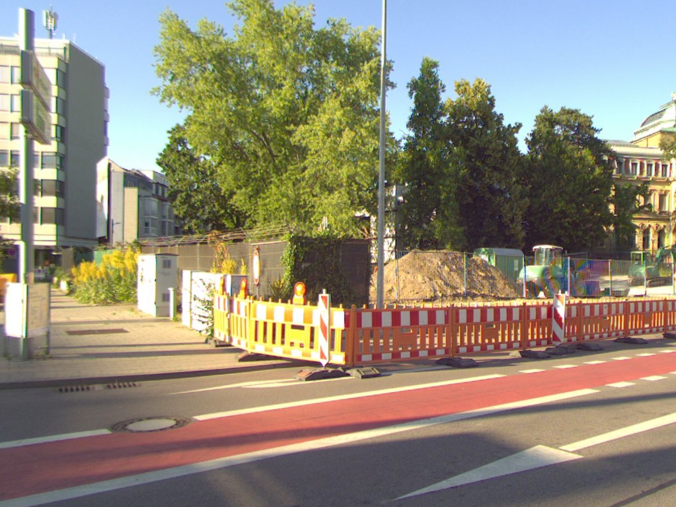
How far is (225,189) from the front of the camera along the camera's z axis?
49360 mm

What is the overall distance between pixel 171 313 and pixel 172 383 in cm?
878

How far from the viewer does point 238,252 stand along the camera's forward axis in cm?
1692

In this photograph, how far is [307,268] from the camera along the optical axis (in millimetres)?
15939

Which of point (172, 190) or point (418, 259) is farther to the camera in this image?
point (172, 190)

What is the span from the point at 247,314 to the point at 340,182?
99.7ft

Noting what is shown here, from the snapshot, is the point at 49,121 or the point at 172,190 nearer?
the point at 49,121

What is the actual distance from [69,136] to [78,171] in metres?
4.35

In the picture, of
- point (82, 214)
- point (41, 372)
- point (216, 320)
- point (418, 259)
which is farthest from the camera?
point (82, 214)

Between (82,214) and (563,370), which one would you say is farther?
(82,214)

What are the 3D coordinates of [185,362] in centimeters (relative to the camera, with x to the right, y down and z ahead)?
(-257, 179, 1036)

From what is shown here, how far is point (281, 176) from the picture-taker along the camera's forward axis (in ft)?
134

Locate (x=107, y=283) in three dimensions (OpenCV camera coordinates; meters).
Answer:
(-9.37, 1.20, 25.60)

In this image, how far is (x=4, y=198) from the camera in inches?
2606

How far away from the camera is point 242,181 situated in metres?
44.6

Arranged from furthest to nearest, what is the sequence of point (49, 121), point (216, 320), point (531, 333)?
1. point (531, 333)
2. point (216, 320)
3. point (49, 121)

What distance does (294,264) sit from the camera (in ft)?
51.5

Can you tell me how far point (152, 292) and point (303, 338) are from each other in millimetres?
7371

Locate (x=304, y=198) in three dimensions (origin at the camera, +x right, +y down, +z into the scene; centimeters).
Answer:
(-228, -375, 4246)

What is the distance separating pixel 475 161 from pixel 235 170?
20860 mm

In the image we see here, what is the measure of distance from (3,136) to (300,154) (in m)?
50.1

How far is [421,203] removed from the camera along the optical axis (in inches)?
1860

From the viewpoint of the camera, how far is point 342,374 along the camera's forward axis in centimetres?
945
